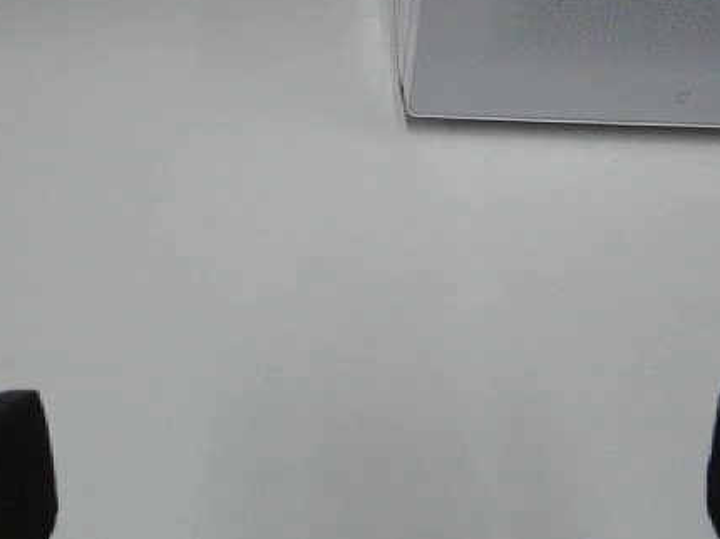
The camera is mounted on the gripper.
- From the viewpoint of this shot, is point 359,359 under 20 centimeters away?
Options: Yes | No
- No
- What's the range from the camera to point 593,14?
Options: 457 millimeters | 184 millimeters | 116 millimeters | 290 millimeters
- 457 millimeters
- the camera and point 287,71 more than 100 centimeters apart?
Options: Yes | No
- No
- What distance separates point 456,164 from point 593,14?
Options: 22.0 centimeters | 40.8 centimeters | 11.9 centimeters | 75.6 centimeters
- 11.9 centimeters
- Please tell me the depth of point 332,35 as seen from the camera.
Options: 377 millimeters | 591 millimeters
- 591 millimeters
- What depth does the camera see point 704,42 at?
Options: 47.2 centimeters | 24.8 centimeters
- 47.2 centimeters
